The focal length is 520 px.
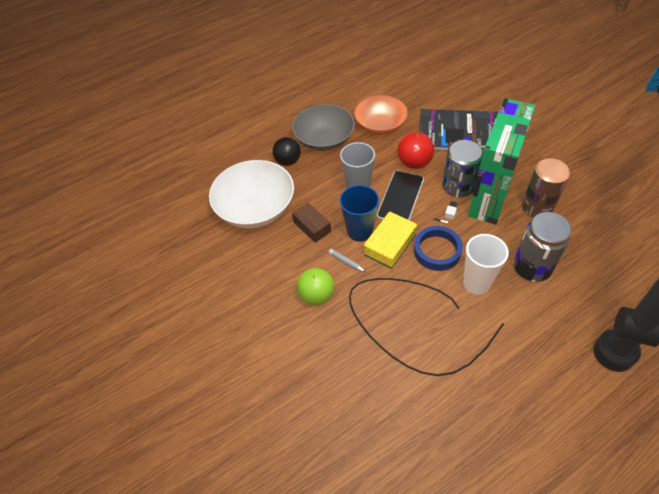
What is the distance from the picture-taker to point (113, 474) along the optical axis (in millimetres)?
863

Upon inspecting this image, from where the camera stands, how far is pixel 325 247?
43.60 inches

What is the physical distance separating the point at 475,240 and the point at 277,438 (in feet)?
1.636

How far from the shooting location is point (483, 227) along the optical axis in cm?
111.2

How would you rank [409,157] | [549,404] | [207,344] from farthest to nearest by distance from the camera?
1. [409,157]
2. [207,344]
3. [549,404]

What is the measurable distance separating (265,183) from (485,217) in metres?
0.495

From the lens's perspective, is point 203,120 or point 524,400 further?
point 203,120

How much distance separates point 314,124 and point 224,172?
0.283m

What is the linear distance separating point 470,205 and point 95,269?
804 mm

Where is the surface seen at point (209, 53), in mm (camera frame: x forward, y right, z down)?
(1542, -355, -571)

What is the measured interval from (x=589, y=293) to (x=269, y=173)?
712mm

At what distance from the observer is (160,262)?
1.109 metres

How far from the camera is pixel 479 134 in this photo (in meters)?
1.260

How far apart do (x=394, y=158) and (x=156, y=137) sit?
0.609 m

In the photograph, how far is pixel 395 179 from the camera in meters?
1.196

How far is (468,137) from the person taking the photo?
1.256 metres

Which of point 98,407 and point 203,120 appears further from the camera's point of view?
point 203,120

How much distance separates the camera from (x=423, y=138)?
3.849 feet

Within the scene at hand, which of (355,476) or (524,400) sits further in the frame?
(524,400)

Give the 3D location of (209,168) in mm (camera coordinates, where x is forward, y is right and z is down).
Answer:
(1263, -289, -189)

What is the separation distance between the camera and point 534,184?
1055 millimetres

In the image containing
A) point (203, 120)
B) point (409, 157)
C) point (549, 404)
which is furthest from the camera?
point (203, 120)

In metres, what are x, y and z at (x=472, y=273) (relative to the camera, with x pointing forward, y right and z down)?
(0.962, 0.263, 0.049)
